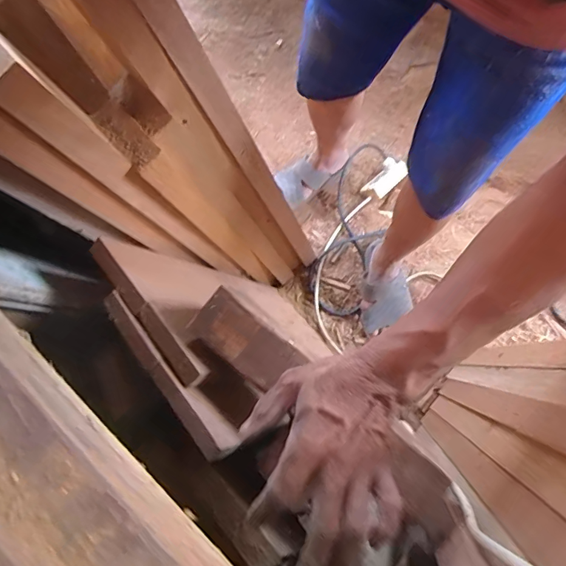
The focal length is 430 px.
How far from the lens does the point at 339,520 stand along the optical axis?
322mm

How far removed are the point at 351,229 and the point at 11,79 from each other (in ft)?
2.811

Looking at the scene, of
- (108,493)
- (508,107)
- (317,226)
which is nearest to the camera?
(108,493)

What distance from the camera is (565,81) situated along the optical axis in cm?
48.7

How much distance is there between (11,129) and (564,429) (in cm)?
50.1

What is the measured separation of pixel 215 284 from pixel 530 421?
60.4 cm

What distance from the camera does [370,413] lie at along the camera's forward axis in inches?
13.59

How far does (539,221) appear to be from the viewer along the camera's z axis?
0.294 m

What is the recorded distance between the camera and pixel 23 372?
21.1 centimetres

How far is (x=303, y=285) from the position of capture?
1.042m

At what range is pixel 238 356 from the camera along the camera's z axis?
1.499 ft

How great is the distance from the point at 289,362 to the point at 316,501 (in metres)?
0.150

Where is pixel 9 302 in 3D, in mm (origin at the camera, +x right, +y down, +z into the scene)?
(-311, 22, 488)

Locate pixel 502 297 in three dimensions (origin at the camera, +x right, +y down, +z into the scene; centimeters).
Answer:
(15.7, 1.1, 30.8)

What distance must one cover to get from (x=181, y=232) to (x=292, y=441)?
38.1 cm

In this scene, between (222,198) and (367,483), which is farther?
(222,198)

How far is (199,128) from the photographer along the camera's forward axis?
548 millimetres

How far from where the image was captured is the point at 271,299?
88.7cm

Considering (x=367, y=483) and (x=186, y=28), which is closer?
(x=367, y=483)

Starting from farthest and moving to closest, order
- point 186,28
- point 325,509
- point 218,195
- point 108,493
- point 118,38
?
point 218,195
point 186,28
point 118,38
point 325,509
point 108,493

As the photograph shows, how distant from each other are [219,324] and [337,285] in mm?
610

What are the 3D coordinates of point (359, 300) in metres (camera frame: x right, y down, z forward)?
(0.185, 0.043, 1.036)
